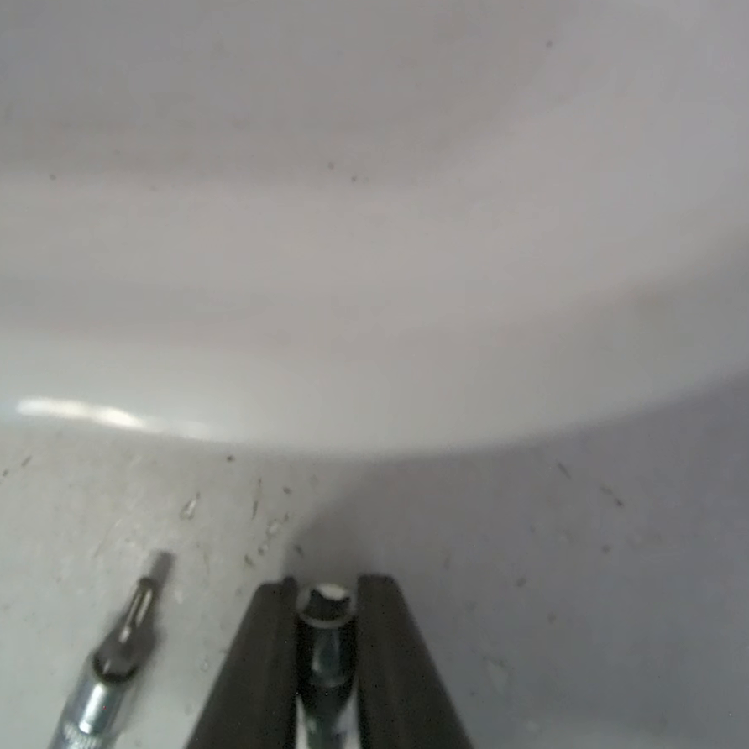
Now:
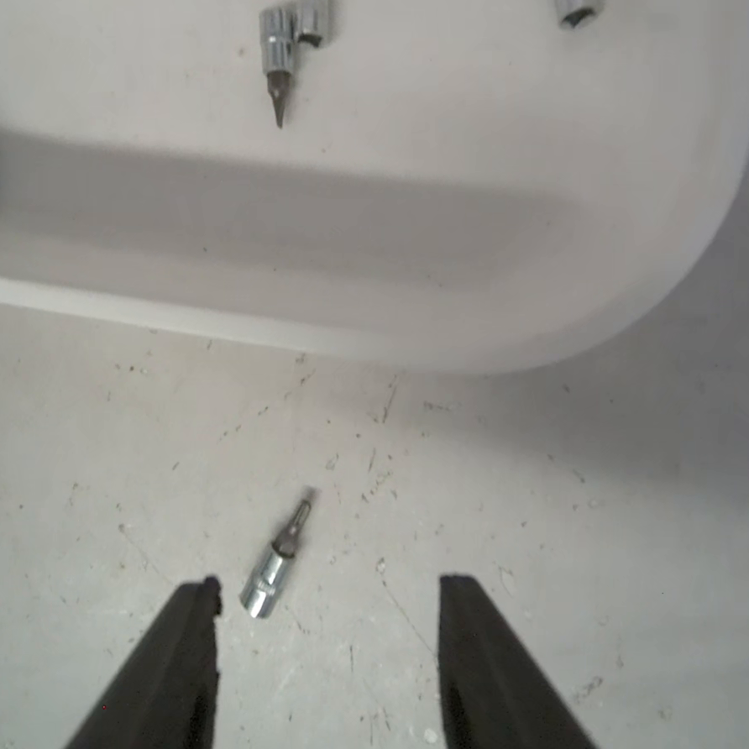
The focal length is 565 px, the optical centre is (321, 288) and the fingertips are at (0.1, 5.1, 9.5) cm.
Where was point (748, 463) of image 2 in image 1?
out of view
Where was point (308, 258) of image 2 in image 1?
[112, 145]
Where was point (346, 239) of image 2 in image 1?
[178, 103]
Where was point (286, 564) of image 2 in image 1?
[115, 692]
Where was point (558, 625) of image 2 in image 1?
[583, 741]
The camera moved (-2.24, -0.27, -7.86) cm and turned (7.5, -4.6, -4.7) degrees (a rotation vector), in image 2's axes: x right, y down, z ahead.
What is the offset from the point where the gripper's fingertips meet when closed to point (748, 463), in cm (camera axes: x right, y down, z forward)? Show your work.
Same point in image 1: out of view, so can't triangulate
Depth by eye ~ 15.4 cm
Right of the camera ~ 11.7 cm
Down from the camera ~ 4.5 cm
Offset = (right, down, depth) - fingertips = (11.7, 4.5, 15.4) - (0.1, 5.1, 9.5) = (11.6, -0.6, 5.9) cm
Would closing now pinch that exact spot? no
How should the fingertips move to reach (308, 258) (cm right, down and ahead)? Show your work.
Same point in image 1: (112, 145)
Lens distortion: small
Without the rotation = (112, 145) rotated by (-7.5, 4.6, 4.7) degrees = (175, 210)
Shift in x = 175 - 308 = -133 px
Pixels from centre = 175 - 321 = -146 px
Depth = (focal length * move right - pixels from centre * move ahead) / shift = (565 * (-2.24) - (-146) * (-7.86)) / (-133) = (-1265.6 - 1147.56) / (-133) = -2413.16 / (-133) = 18.1 cm
Right of the camera = (x - centre x) * depth / focal length = (308 - 321) * 18.1 / 565 = -0.4 cm
Down from the camera = (y - centre y) * depth / focal length = (258 - 288) * 18.1 / 565 = -1.0 cm
Offset = (right, down, depth) - fingertips = (-0.4, -1.0, 18.1) - (0.1, 5.1, 9.5) = (-0.5, -6.1, 8.6) cm
Would closing now pinch that exact spot? no
